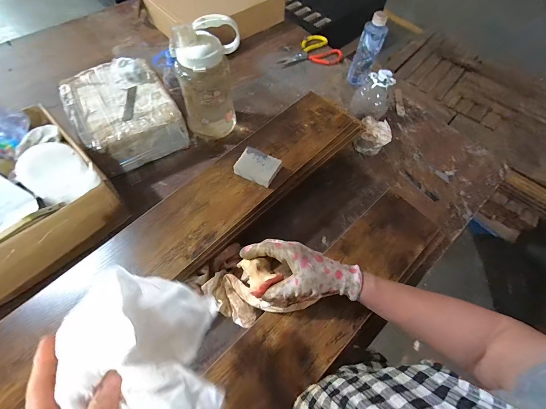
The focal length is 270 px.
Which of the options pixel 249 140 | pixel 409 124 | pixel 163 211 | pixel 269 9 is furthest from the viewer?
pixel 269 9

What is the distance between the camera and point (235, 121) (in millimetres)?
681

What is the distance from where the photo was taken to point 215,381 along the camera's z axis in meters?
0.383

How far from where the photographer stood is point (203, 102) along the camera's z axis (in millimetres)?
559

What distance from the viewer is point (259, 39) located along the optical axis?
2.704 feet

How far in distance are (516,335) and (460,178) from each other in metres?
0.436

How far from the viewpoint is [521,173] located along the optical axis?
45.96 inches

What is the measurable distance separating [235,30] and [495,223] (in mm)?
1391

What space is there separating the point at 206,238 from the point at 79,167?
0.230 meters

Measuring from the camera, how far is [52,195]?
0.442 metres

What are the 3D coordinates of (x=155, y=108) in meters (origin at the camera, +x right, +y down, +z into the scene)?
(-0.244, -0.200, 0.570)

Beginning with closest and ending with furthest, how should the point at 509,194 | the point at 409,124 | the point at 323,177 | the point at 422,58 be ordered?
1. the point at 323,177
2. the point at 409,124
3. the point at 509,194
4. the point at 422,58

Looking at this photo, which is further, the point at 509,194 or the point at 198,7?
the point at 509,194

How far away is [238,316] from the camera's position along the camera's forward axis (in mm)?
463

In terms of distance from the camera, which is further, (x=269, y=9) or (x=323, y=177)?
(x=269, y=9)

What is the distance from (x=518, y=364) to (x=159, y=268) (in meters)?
0.450

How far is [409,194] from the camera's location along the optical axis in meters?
0.626

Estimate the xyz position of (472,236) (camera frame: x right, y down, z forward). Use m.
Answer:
(0.904, 0.147, 1.244)

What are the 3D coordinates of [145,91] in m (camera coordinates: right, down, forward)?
(-0.273, -0.241, 0.587)

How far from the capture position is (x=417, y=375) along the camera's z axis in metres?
0.265

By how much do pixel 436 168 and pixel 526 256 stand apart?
0.872 m

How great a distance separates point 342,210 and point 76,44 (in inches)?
35.21
